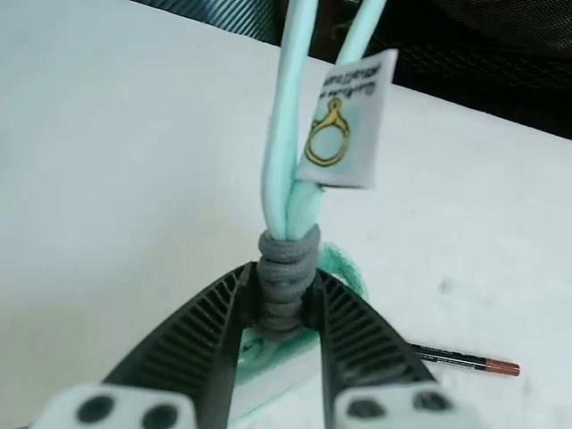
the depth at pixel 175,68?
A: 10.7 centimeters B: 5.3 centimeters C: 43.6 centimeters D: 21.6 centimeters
C: 43.6 centimeters
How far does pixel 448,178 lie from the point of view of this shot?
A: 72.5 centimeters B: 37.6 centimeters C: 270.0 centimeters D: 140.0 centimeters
B: 37.6 centimeters
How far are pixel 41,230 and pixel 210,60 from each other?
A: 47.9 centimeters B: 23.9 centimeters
B: 23.9 centimeters
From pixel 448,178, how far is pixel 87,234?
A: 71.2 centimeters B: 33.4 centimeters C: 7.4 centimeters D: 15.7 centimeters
B: 33.4 centimeters
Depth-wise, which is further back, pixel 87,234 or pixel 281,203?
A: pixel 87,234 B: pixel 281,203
A: pixel 87,234
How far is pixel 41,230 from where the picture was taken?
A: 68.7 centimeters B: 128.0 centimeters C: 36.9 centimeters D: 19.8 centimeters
C: 36.9 centimeters
